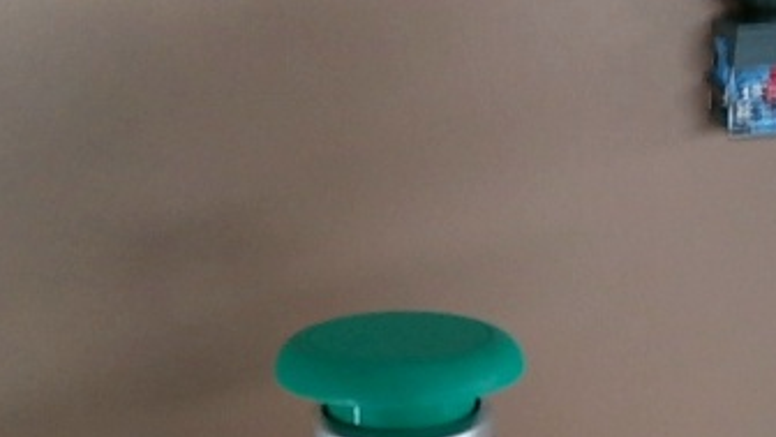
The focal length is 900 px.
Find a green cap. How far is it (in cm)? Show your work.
Location: (386, 373)
Edge pixels: (278, 375), (520, 375)
Apparent size = 520 - 278 = 242 px
True size ≈ 3.7 cm
Distance = focal length · true size / apparent size = 900 · 3.7 / 242 = 13.8 cm
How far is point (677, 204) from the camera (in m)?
0.357
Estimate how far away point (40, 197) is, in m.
0.348
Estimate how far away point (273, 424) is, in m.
0.392
